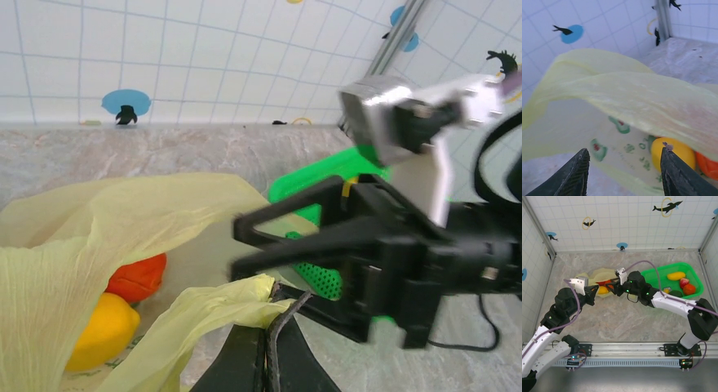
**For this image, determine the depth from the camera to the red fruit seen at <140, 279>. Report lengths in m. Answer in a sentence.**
The camera sees the red fruit seen at <140, 279> at a depth of 0.343m.

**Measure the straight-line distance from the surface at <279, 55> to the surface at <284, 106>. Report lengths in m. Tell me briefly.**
The surface at <279, 55> and the surface at <284, 106> are 0.144m apart.

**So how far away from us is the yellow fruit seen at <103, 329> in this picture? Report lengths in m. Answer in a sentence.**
Relative to the camera, the yellow fruit seen at <103, 329> sits at a depth of 0.297m.

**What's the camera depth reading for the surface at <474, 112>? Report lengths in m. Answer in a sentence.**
The range from the camera to the surface at <474, 112> is 0.141m.

